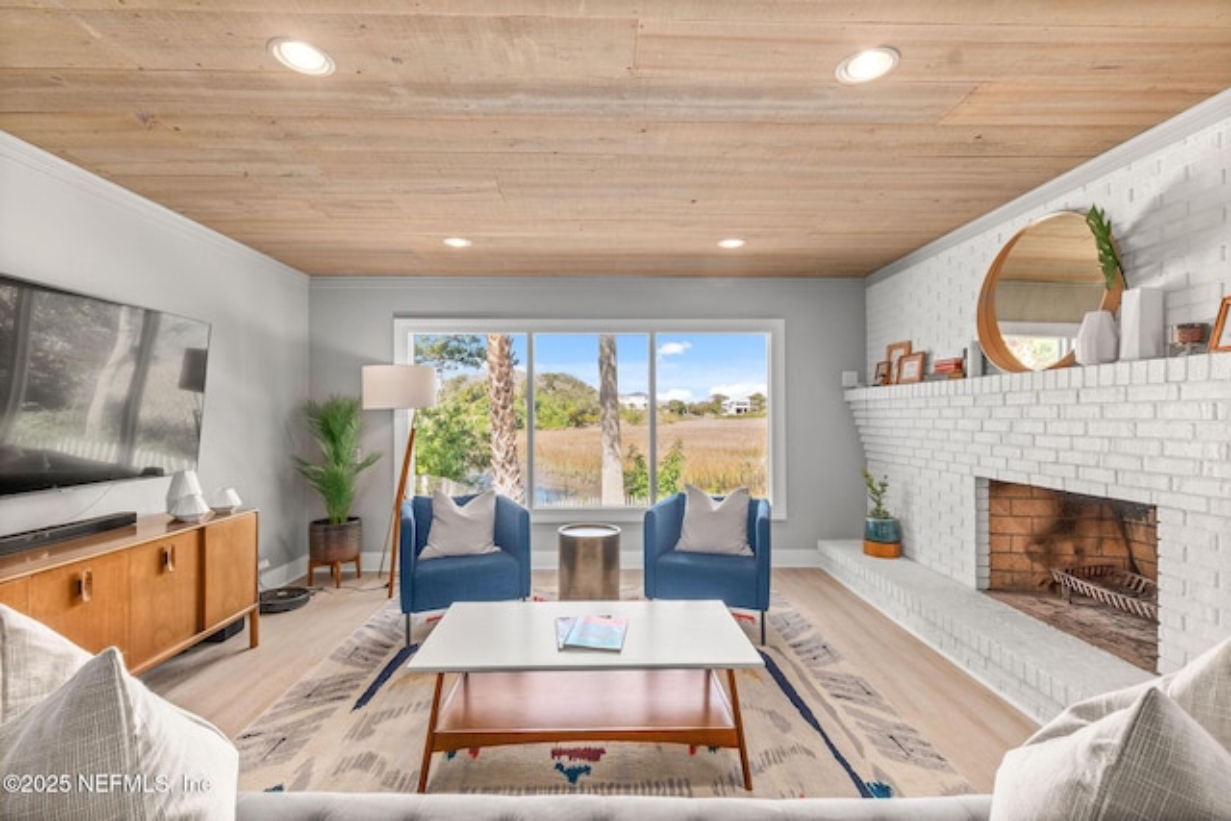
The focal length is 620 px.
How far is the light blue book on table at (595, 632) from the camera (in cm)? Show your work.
Edges: (555, 630), (626, 634)
Actual span ≈ 27.7 cm
Span in pixels = sqrt((626 - 555)^2 + (634 - 630)^2) = 71 px
Distance from the camera = focal length * actual span / span in pixels = 620 * 27.7 / 71 = 241.9 cm
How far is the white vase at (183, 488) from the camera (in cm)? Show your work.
Edges: (165, 502), (198, 478)
Actual span ≈ 20.6 cm
Span in pixels = sqrt((198 - 165)^2 + (502 - 478)^2) = 41 px
Distance from the camera = focal length * actual span / span in pixels = 620 * 20.6 / 41 = 311.5 cm
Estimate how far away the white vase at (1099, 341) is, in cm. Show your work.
Edges: (1097, 310), (1097, 365)
Actual span ≈ 23.7 cm
Span in pixels = 365 - 310 = 55 px
Distance from the camera = focal length * actual span / span in pixels = 620 * 23.7 / 55 = 267.2 cm
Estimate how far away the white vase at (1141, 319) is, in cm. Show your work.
Edges: (1141, 286), (1141, 359)
Actual span ≈ 29.5 cm
Span in pixels = 359 - 286 = 73 px
Distance from the camera = focal length * actual span / span in pixels = 620 * 29.5 / 73 = 250.5 cm
